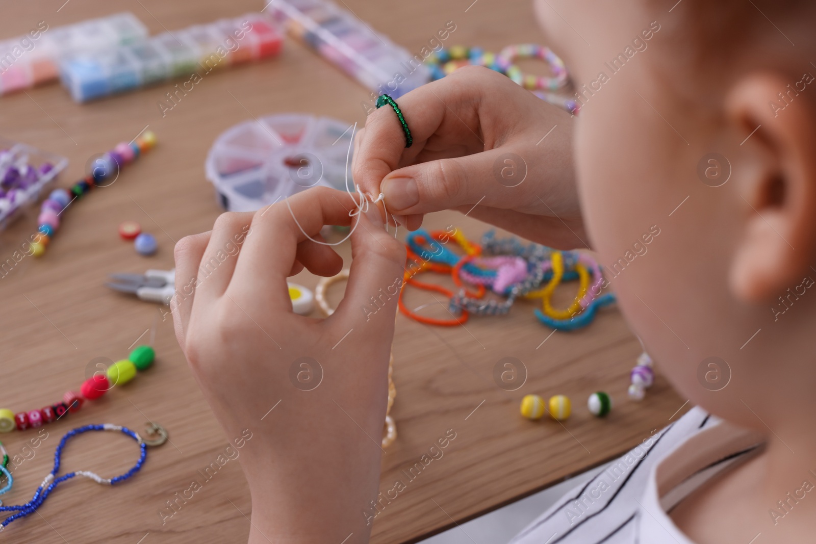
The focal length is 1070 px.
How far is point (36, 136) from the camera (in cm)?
56.6
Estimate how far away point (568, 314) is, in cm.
49.1
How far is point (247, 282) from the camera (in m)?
0.366
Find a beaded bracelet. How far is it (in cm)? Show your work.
Location: (392, 389)
Endpoints: (324, 278), (396, 438)
Span in pixels = sqrt((396 - 324)^2 + (438 - 278)^2) = 175 px
True span ≈ 8.0 cm
Depth = focal length * true span / span in pixels = 1070 * 8.0 / 175 = 48.9 cm
